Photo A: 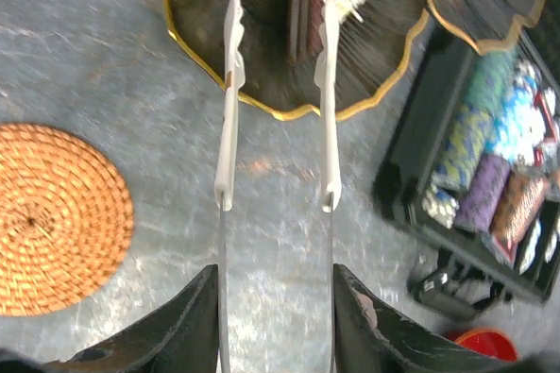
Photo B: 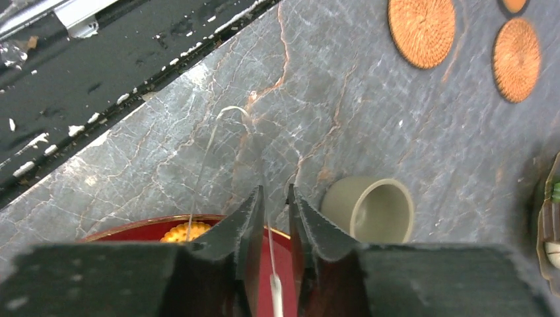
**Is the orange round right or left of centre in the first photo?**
Left

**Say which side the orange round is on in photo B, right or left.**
Right

